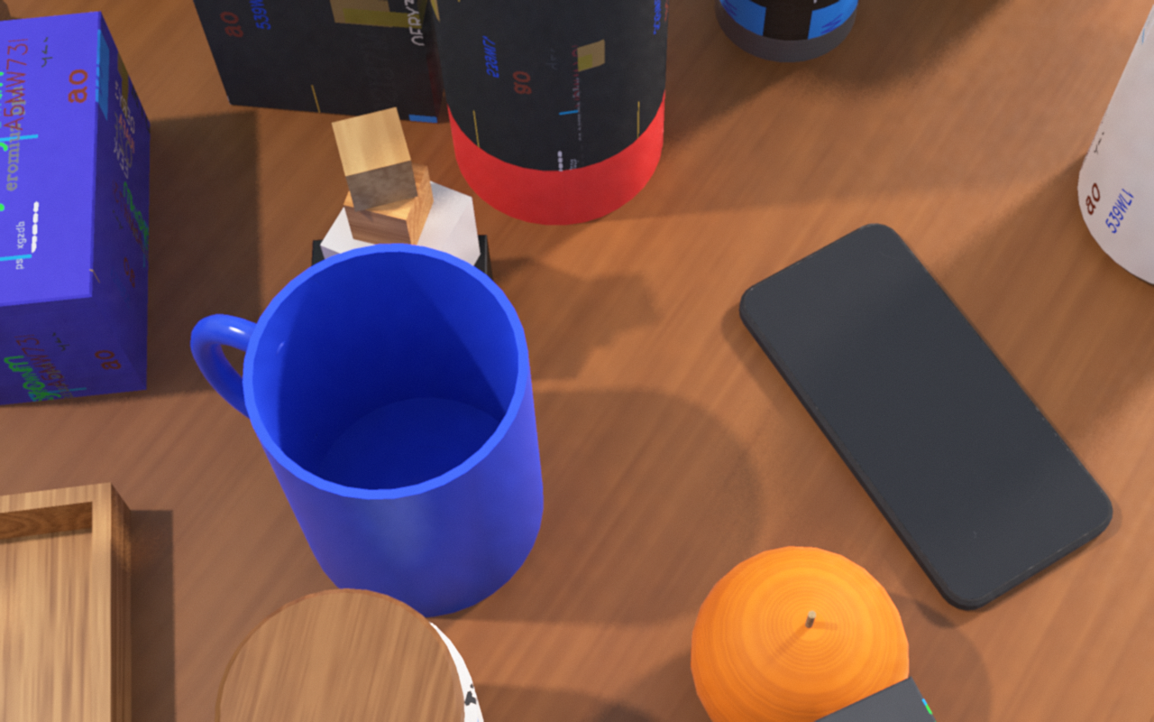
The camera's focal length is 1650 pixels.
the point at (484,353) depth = 57.9 centimetres
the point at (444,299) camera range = 55.8 centimetres
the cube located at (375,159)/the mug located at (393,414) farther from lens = the mug
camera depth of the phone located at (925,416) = 61.9 centimetres
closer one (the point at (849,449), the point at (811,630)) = the point at (811,630)
